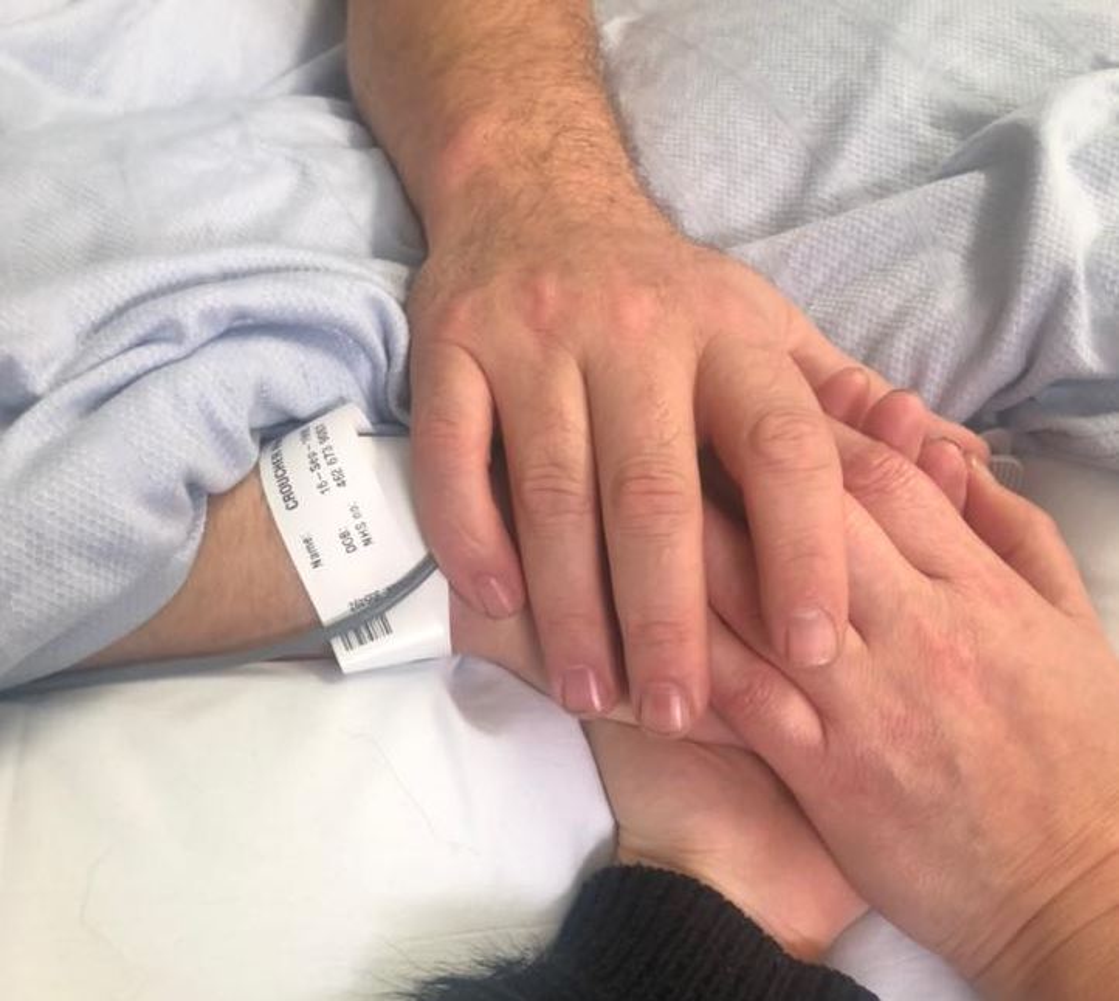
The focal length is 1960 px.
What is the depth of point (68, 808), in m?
0.539
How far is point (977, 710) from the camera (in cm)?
55.0
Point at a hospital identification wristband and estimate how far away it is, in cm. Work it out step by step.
Pixel: (357, 538)
Edges: (310, 423), (406, 662)
Apparent size = √((406 − 310)² + (662 − 423)²) = 258 px
Real size ≈ 7.5 cm
Depth = focal length × real size ÷ apparent size = 1960 × 7.5 ÷ 258 = 57.0 cm
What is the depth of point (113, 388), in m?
0.562
